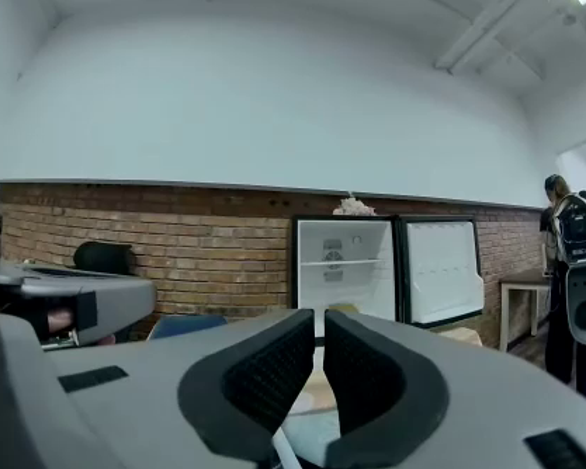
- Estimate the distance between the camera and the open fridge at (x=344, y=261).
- ~1003 mm
